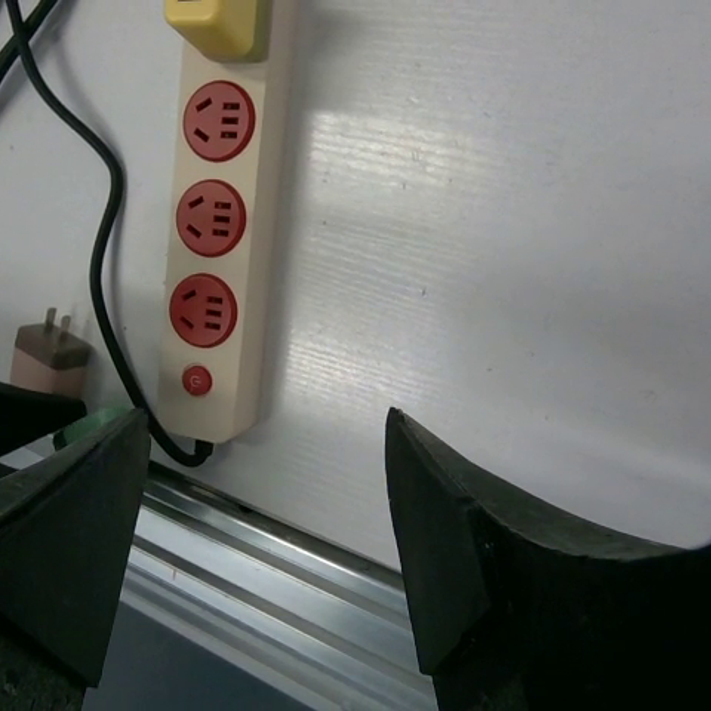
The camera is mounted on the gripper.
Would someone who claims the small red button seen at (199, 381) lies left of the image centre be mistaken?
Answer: no
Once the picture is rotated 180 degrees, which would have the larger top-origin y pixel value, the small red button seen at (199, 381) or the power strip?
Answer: the power strip
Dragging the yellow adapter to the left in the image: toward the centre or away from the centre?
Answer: away from the centre
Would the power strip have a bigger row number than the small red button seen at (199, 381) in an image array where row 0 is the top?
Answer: no
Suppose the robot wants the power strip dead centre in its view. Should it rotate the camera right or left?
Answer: left
